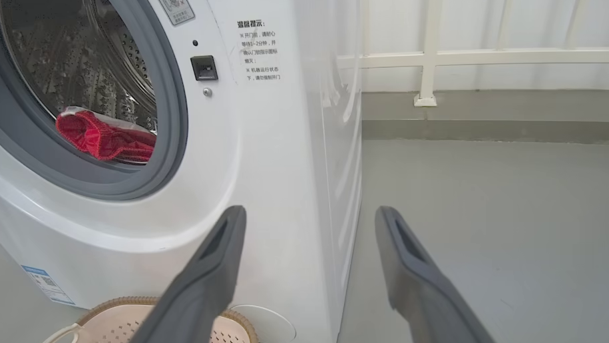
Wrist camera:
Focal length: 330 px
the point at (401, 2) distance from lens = 0.85 m
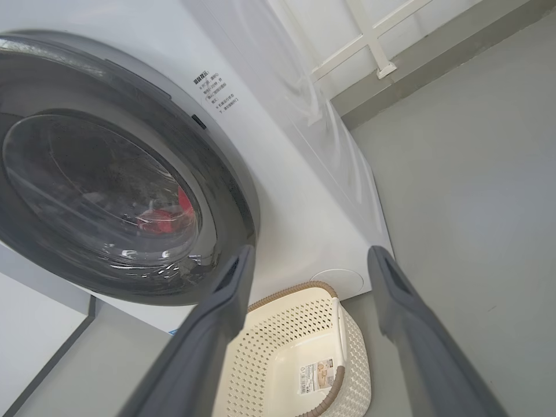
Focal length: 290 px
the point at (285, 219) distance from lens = 0.43 m
